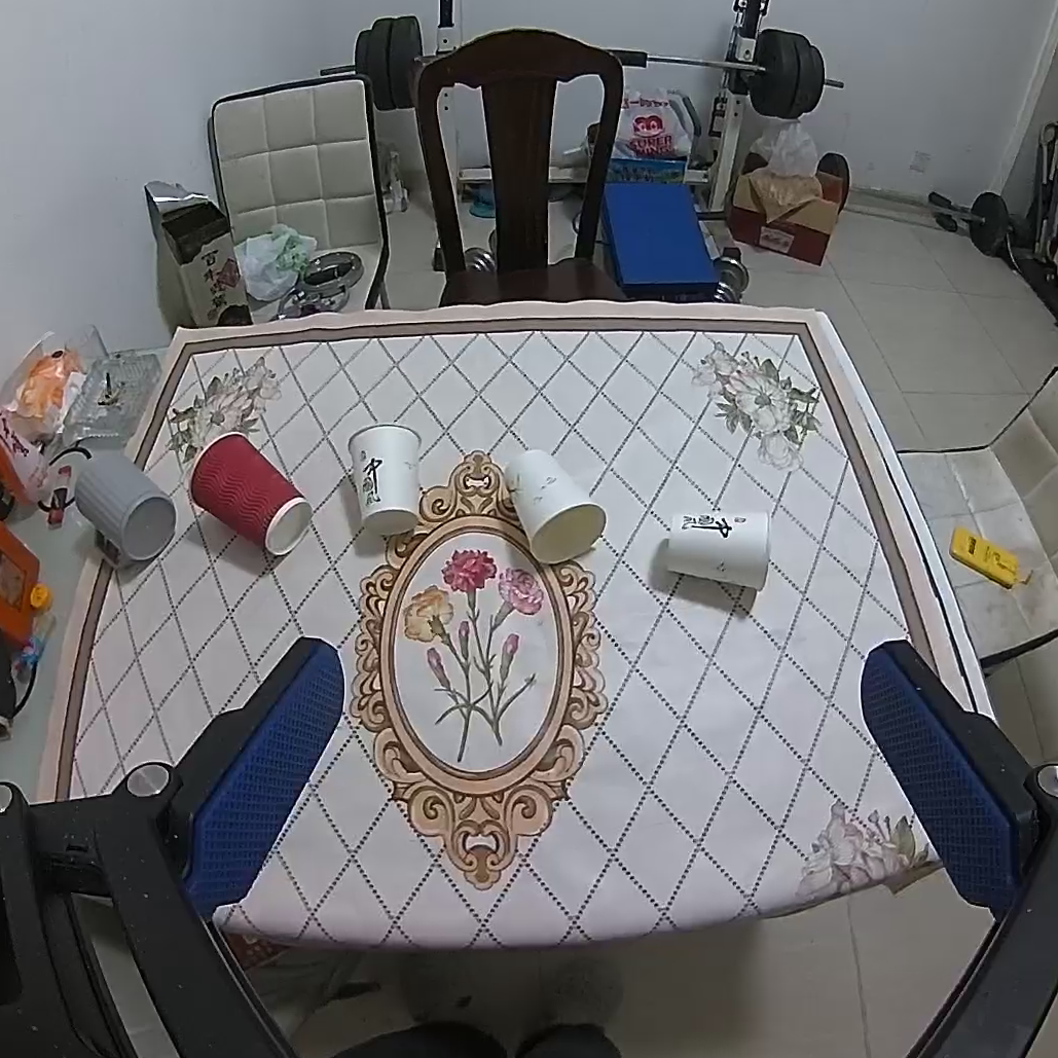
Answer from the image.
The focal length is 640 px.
**What's the grasp width for the plain white paper cup at (556, 514)? Give it in cm. Roughly is fine. Format: JSON**
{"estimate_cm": 6}

**How big is the plain white paper cup at (556, 514) along its longest side? Give it in cm. Roughly is fine. Format: JSON**
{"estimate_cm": 10}

**How far is the red ribbed cup at (236, 482) from where the picture was taken? Give it in cm. Roughly is fine. Format: JSON**
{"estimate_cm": 52}

